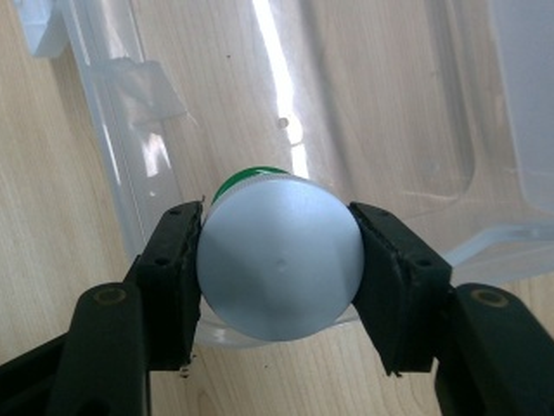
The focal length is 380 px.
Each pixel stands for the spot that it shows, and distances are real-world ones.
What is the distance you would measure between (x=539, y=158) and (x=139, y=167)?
240mm

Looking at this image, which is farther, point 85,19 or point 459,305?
point 85,19

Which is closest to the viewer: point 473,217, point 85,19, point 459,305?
point 459,305

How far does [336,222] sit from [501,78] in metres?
0.21

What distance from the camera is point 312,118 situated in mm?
222

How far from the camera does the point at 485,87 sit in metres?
0.23

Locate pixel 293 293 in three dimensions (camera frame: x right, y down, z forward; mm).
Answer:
(3, 19, 85)

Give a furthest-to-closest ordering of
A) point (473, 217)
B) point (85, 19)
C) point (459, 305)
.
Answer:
point (473, 217)
point (85, 19)
point (459, 305)

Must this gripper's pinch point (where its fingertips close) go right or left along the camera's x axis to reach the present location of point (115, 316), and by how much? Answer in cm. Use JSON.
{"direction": "left", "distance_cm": 2.5}

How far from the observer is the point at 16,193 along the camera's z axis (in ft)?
0.67

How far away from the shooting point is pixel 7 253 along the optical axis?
207 millimetres

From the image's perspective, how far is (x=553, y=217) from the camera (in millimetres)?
247

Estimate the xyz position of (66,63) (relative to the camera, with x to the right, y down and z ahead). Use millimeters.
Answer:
(-119, -82, 202)

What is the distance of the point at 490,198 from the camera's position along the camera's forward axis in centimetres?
24.1

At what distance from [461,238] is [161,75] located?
20.3cm

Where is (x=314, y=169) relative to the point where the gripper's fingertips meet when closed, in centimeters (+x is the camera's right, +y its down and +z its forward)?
(2.3, -2.9, 11.2)

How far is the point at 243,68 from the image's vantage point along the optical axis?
214 mm

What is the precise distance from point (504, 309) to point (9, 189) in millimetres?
239

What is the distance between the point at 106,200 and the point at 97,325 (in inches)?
6.70

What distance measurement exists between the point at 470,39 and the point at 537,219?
0.384 ft

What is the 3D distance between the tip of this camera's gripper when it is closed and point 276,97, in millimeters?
126

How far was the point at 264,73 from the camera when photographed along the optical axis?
216 millimetres

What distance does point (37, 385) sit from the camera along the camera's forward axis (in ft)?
0.19

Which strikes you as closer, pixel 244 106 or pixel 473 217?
pixel 244 106

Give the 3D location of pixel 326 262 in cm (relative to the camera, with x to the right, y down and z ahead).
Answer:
(1.1, 1.2, 8.5)

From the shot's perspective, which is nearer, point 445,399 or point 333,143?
point 445,399

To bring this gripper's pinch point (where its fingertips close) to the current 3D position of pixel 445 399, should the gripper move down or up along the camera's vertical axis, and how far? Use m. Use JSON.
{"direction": "down", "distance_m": 0.028}
